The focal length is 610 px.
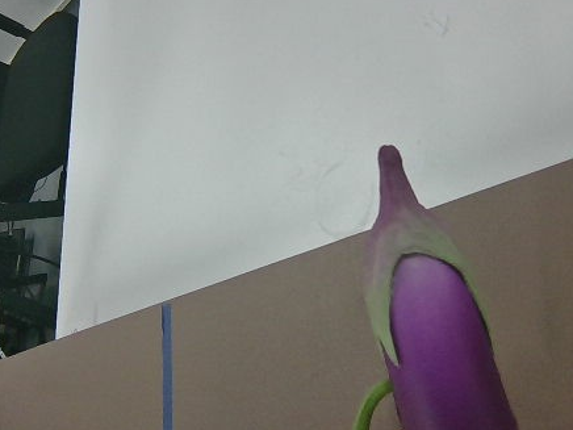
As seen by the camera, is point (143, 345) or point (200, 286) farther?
point (200, 286)

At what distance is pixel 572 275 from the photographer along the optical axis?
0.240m

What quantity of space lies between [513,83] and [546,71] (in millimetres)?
21

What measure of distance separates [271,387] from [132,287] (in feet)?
1.179

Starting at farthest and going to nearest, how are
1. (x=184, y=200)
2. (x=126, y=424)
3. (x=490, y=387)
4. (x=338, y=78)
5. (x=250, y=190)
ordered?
1. (x=184, y=200)
2. (x=250, y=190)
3. (x=338, y=78)
4. (x=126, y=424)
5. (x=490, y=387)

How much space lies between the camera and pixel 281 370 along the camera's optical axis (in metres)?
0.344

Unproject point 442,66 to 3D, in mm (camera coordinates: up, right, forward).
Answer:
(105, 111, 428)

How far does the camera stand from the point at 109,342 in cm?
47.8

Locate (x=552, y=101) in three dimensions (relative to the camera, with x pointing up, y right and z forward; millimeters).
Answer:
(68, 161, 365)

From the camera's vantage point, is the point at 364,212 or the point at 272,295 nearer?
the point at 272,295

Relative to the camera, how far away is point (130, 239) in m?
0.690

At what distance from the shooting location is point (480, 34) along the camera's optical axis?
16.15 inches

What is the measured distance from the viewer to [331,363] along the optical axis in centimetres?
32.0

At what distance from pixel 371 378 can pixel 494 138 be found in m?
0.180

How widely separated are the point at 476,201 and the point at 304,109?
271 millimetres

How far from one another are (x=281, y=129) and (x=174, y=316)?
19.9 cm

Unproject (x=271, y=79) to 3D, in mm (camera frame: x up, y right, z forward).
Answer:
(126, -14, 563)

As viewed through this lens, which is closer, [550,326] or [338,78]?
[550,326]

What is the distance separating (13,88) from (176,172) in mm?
1621

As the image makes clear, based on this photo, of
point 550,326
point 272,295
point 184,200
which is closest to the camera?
point 550,326

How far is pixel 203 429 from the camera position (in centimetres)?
38.4

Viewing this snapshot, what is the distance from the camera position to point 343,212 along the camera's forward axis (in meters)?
0.468

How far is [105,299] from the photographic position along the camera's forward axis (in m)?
0.704
